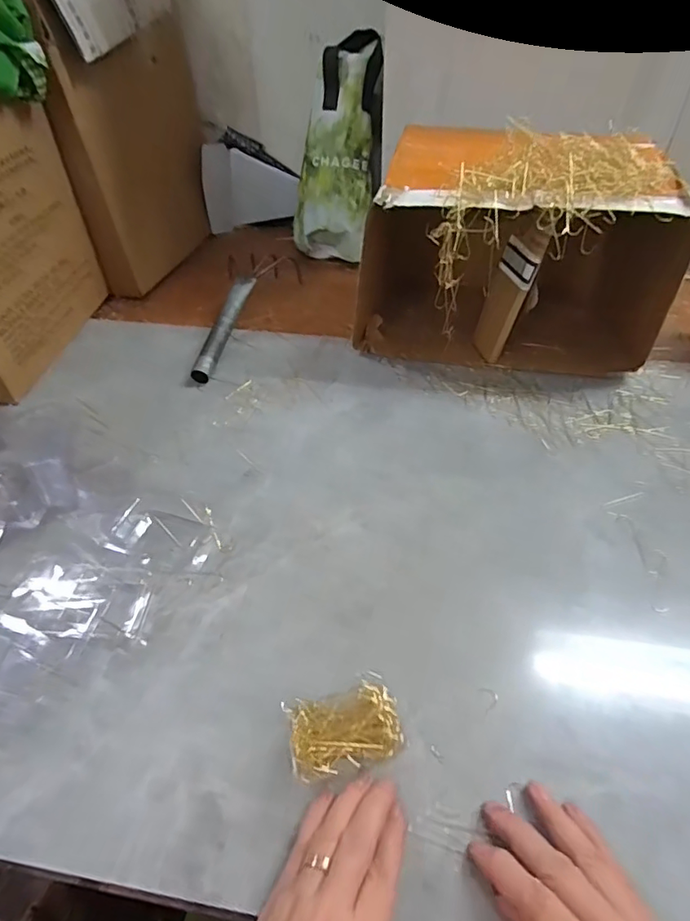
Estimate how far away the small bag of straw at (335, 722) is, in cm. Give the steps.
Endpoints: (289, 747), (398, 713)
Actual size ~ 7.8 cm
Apparent size = sqrt((398 - 289)**2 + (747 - 713)**2) = 114 px
Focal length ~ 510 px
Distance = focal length * actual size / apparent size = 510 * 7.8 / 114 = 34.9 cm
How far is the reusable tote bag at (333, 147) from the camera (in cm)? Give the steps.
Endpoints: (361, 29), (327, 260)
Actual size ~ 37.4 cm
Apparent size = sqrt((361 - 327)**2 + (260 - 29)**2) = 233 px
Distance = focal length * actual size / apparent size = 510 * 37.4 / 233 = 81.9 cm
